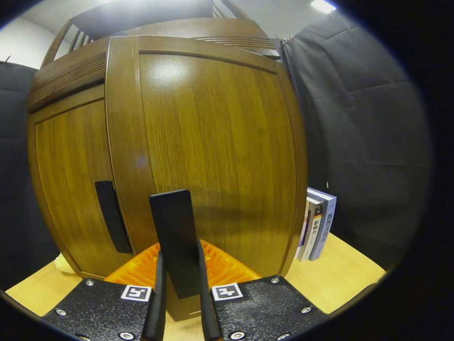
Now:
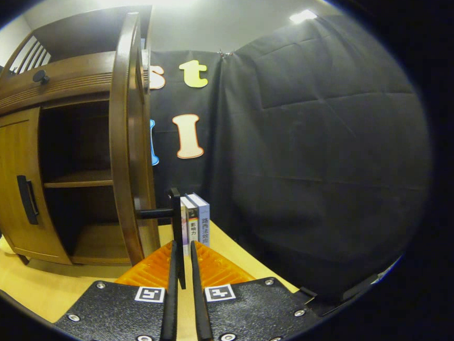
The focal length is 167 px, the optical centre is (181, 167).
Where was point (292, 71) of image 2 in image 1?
[358, 53]
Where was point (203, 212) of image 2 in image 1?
[330, 206]
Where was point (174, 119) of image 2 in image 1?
hidden
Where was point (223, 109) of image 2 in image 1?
[304, 95]
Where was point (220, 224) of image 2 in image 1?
hidden
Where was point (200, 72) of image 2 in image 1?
hidden
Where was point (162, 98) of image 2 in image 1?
hidden
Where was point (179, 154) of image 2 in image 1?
hidden
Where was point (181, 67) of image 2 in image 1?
hidden
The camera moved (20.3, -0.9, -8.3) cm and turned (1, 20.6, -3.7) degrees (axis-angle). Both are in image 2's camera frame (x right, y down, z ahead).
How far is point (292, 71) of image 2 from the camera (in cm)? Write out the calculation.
Match in image 1: (358, 53)
Lens distortion: too large to triangulate
Depth ≈ 57.3 cm
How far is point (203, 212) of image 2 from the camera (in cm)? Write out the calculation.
Match in image 1: (330, 206)
Lens distortion: too large to triangulate
Depth ≈ 52.0 cm
